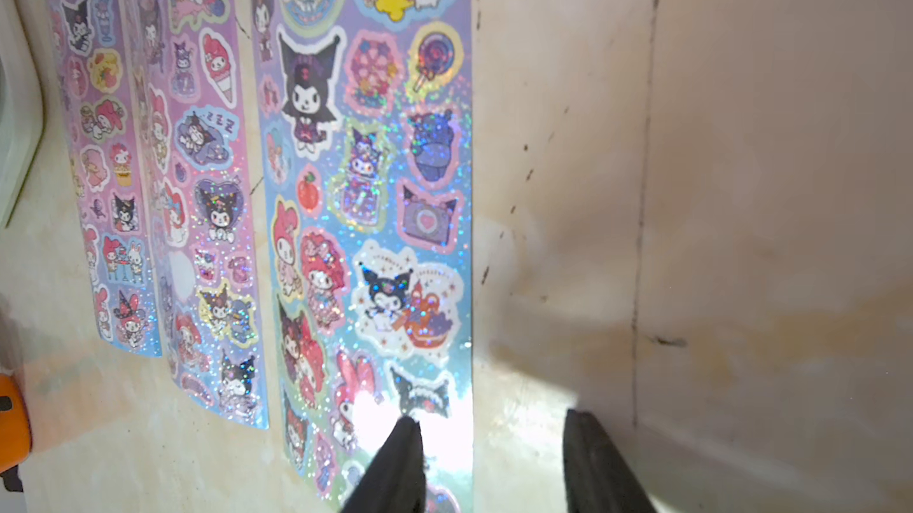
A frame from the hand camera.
the thin lilac cartoon sticker sheet near x=83, y=9 horizontal side vs hand: left
the thin lilac cartoon sticker sheet near x=83, y=9 offset from the fingertips along pointing direction (mm): 152
the thin lilac cartoon sticker sheet near x=83, y=9 vertical offset from gripper line, end-effector frame (mm; count up as positive): 71
